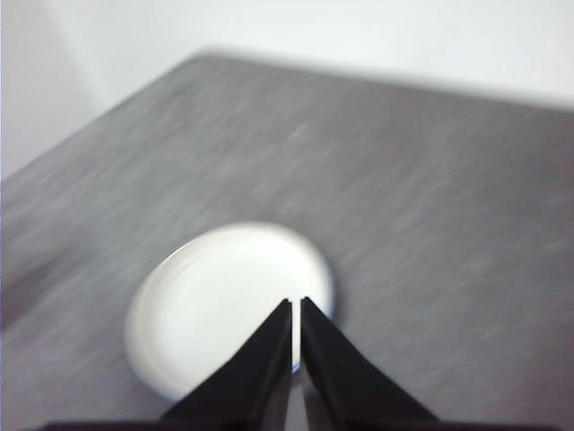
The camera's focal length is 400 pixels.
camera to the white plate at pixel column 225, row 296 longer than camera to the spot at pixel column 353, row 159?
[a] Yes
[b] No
[b]
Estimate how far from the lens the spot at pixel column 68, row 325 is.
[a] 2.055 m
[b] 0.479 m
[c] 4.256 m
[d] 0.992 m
[b]
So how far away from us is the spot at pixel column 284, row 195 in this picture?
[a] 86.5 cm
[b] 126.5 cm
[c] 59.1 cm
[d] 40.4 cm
[c]
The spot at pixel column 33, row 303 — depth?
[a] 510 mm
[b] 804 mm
[a]
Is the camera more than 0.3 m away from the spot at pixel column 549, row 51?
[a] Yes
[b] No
[a]
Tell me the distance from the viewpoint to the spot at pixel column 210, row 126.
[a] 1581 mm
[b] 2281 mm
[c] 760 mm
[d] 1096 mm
[c]
